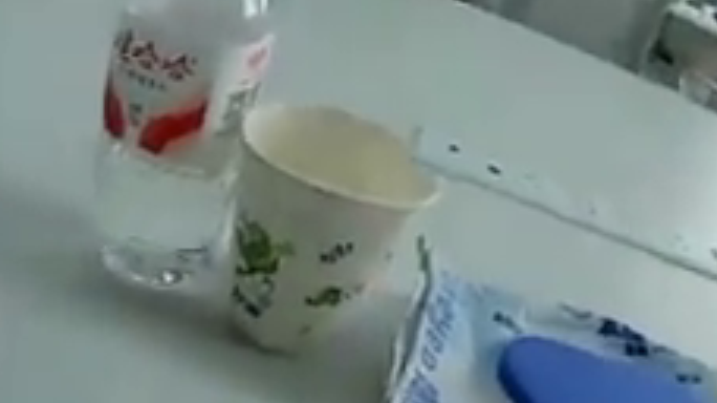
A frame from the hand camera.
[request] Would you mind estimating how wide the paper cup is?
[reply] 0.058 m
[request] how long the paper cup in real life
[reply] 0.088 m
[request] Straight-line distance, the power strip seen at (526,181) to the paper cup seen at (303,244)?
[reply] 0.289 m
